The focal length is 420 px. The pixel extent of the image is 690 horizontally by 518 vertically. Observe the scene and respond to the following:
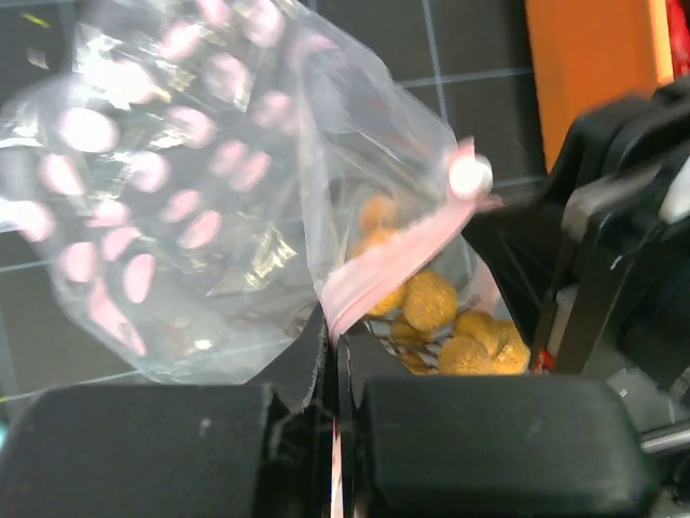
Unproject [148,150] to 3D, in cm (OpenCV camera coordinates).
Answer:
(-16.5, -9.2, 35.1)

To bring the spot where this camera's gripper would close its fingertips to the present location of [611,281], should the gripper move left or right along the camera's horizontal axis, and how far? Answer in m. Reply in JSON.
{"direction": "right", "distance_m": 0.072}

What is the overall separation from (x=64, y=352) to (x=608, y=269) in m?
0.41

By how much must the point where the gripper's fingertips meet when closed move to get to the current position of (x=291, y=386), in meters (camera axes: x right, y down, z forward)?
(-0.007, 0.005, -0.070)

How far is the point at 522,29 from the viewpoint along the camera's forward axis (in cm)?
41.7

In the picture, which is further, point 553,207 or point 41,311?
point 41,311

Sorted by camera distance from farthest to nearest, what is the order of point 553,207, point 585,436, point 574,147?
point 553,207
point 574,147
point 585,436

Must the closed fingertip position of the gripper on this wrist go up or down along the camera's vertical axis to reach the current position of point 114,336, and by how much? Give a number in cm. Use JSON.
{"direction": "down", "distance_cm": 4.6}

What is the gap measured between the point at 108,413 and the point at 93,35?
427 mm

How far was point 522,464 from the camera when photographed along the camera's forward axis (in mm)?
30

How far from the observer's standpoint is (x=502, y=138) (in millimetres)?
418

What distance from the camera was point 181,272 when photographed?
348mm

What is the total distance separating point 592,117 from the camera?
0.11m

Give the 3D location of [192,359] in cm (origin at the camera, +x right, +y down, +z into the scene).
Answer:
(-12.9, 8.3, 35.5)

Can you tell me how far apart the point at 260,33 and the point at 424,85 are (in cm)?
15.7

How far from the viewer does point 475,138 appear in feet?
1.36

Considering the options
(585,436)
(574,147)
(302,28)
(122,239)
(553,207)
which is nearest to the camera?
(585,436)

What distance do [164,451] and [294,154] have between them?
1.121 ft

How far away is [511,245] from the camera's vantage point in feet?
0.57

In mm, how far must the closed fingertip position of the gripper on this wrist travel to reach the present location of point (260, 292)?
215

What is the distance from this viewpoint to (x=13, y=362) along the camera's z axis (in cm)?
35.4

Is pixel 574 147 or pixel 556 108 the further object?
pixel 556 108

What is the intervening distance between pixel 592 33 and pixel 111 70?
15.17 inches

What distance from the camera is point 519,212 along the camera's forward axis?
16.0 centimetres

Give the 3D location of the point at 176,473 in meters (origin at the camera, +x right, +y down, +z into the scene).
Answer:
(-0.012, 0.015, 0.030)

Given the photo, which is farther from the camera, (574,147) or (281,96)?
(281,96)

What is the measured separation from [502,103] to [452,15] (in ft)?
0.32
